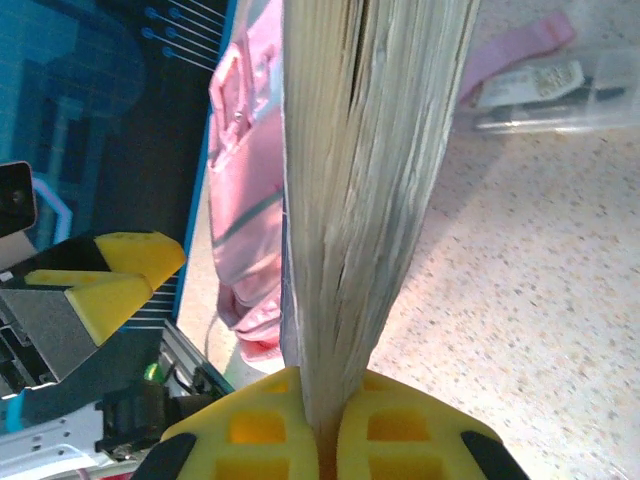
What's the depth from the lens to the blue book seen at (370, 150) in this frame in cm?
6.1
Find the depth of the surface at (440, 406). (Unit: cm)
7.2
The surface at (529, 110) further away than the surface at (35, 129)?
no
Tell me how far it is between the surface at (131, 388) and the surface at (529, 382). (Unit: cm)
45.0
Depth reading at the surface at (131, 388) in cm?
48.5
